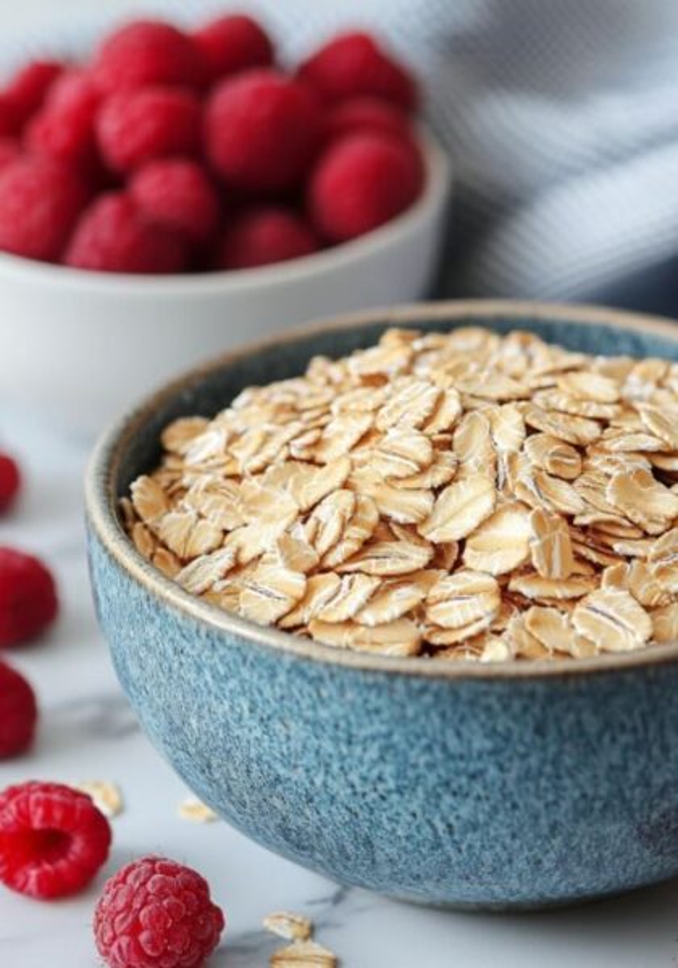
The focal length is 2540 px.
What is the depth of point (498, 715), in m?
0.319
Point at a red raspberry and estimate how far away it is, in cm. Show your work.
Pixel: (262, 129)
Edges: (260, 70), (263, 191)
Apparent span = √((263 - 260)² + (191 - 70)²) = 121 px
True span ≈ 2.2 cm
Distance = focal length × true span / apparent span = 2540 × 2.2 / 121 = 46.2 cm
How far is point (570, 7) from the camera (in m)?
0.495
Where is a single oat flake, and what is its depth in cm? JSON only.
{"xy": [304, 955], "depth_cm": 35.2}
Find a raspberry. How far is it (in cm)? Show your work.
Pixel: (123, 241)
Edges: (76, 229), (186, 255)
Apparent span = √((186 - 76)² + (255 - 229)²) = 113 px
True span ≈ 2.0 cm
Distance = focal length × true span / apparent span = 2540 × 2.0 / 113 = 45.0 cm
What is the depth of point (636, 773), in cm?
32.3
